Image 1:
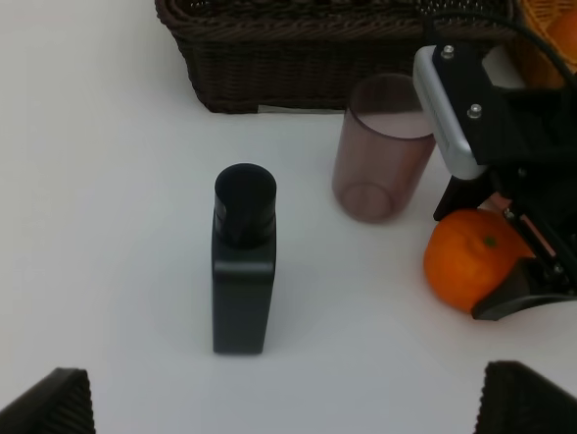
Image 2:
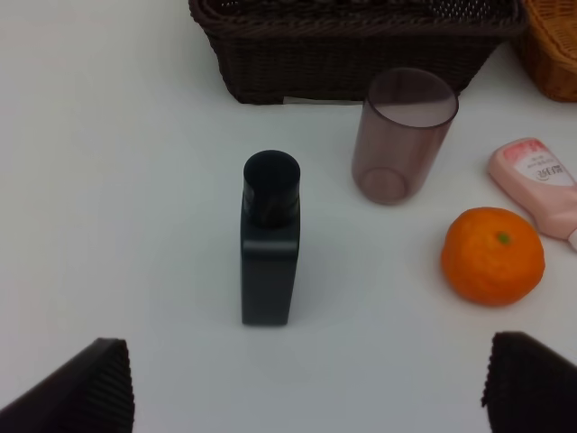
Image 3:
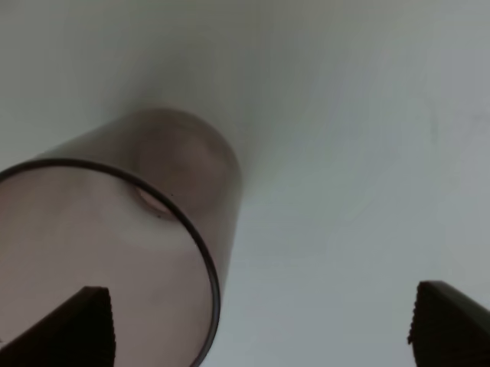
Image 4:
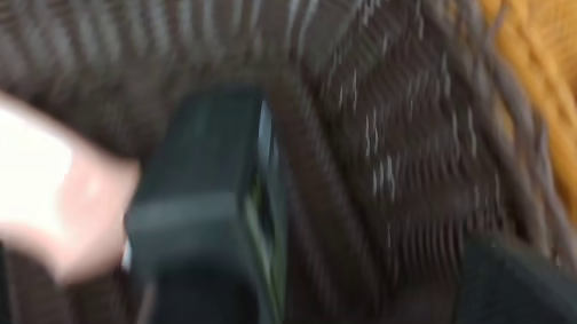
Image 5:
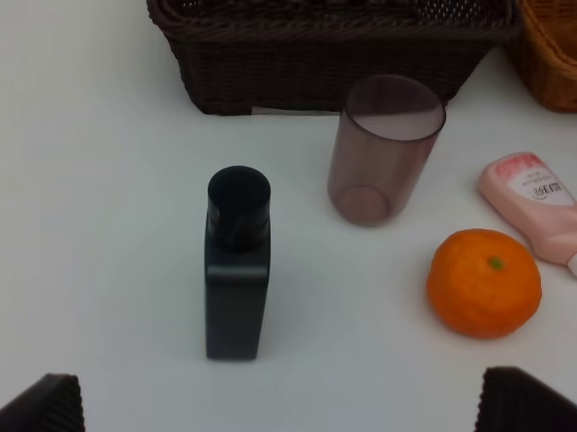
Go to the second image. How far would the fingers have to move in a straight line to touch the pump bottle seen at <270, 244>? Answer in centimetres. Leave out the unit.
17.4
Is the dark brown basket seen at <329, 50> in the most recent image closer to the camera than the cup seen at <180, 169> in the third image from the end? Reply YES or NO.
NO
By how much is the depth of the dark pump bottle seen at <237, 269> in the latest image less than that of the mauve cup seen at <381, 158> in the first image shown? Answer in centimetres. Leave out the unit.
10.2
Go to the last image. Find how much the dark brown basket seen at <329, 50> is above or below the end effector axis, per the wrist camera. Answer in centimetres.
up: 2.8
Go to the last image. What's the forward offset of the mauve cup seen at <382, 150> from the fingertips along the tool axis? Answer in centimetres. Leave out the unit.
27.8
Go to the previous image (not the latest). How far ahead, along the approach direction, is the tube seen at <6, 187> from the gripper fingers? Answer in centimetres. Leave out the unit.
14.9
